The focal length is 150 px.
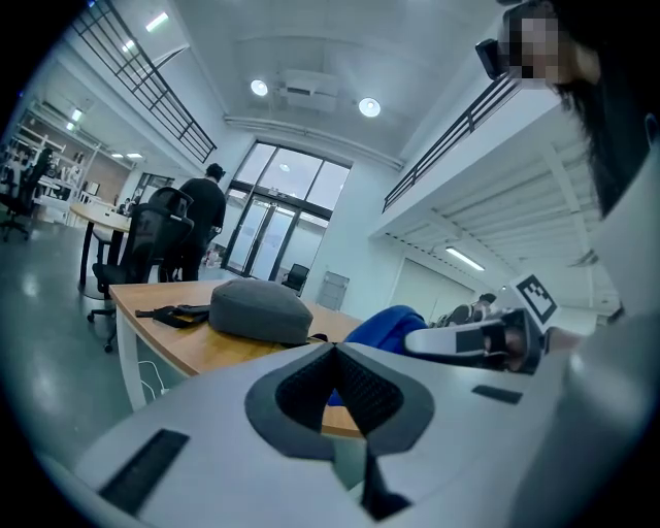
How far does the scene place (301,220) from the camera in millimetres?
4502

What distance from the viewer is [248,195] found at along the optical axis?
4405 mm

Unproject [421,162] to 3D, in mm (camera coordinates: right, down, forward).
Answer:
(1768, -2031, 2511)

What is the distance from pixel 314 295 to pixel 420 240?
10.355 ft

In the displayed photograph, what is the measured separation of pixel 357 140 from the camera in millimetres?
3930

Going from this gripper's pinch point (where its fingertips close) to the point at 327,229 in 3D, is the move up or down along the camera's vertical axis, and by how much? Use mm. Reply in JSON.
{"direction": "up", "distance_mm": 1035}

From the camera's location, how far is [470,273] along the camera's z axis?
425.5 cm

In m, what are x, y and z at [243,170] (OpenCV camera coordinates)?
(-3.009, -3.242, 4.465)

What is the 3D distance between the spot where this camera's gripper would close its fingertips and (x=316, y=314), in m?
0.871

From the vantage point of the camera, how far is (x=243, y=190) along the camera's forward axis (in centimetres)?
440.6

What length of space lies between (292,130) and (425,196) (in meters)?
4.755

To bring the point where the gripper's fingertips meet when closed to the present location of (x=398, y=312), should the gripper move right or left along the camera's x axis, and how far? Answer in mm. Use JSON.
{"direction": "right", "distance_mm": 64}

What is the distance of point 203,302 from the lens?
46.2cm

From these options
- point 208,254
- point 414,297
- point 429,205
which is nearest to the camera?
point 429,205

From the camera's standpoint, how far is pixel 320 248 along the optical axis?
419.1 centimetres

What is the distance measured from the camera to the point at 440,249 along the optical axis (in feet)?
10.183

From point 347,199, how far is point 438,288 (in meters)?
4.044

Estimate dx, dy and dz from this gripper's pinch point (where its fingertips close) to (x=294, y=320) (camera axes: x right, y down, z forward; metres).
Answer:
(-0.114, 0.105, 0.316)

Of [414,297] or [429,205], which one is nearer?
[429,205]

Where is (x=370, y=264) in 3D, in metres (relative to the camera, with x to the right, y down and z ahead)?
(1.088, -0.013, 4.274)

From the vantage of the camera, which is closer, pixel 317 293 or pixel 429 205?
pixel 429 205

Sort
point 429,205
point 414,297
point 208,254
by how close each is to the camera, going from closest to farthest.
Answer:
point 429,205, point 208,254, point 414,297

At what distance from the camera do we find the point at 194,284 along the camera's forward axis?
1.844 feet

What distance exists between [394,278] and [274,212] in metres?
4.055

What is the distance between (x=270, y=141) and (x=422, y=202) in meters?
5.514

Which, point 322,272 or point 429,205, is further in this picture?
point 322,272

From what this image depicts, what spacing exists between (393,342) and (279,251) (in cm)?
453.5
